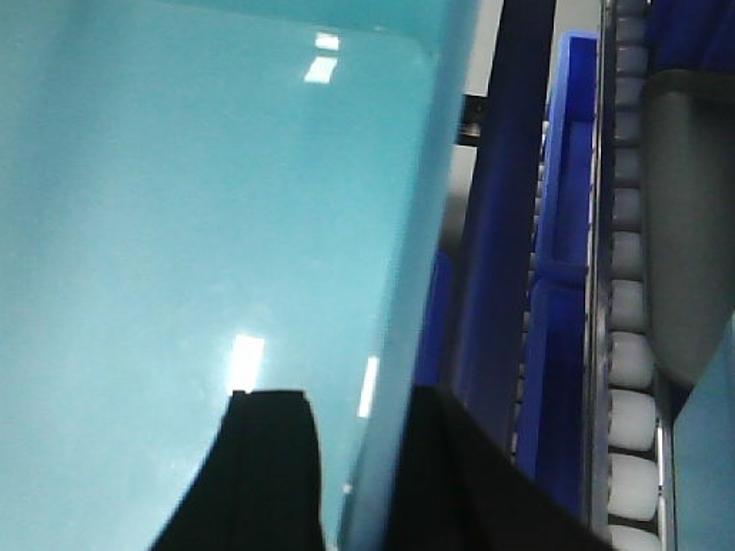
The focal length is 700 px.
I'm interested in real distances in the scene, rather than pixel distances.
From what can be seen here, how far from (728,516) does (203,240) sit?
23.3cm

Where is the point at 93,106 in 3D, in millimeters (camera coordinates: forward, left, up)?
(205, 81, 50)

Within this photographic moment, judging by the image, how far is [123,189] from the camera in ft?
0.662

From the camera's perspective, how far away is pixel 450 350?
1.196 feet

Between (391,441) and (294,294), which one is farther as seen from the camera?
(294,294)

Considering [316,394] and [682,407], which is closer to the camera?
[316,394]

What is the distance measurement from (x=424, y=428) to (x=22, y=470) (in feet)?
0.478

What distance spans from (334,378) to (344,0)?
0.421 feet

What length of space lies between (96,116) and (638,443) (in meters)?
0.325

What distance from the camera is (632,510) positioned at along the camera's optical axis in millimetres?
378

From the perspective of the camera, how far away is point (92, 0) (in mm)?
217

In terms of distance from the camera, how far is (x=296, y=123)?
219 millimetres

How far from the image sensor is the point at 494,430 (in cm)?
33.5

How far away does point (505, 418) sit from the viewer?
34.5cm

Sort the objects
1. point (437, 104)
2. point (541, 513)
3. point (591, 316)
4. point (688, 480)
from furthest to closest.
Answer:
point (591, 316)
point (688, 480)
point (437, 104)
point (541, 513)

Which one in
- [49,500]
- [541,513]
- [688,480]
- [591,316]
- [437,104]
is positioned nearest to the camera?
[541,513]

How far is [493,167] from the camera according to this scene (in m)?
0.423

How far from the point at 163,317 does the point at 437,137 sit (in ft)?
0.358

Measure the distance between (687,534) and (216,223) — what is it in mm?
275

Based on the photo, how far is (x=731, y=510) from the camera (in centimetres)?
28.7

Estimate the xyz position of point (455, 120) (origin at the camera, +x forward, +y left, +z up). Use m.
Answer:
(0.127, -0.016, 0.028)

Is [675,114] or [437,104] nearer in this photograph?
[437,104]

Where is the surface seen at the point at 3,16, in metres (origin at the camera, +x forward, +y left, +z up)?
(0.212, 0.113, 0.080)
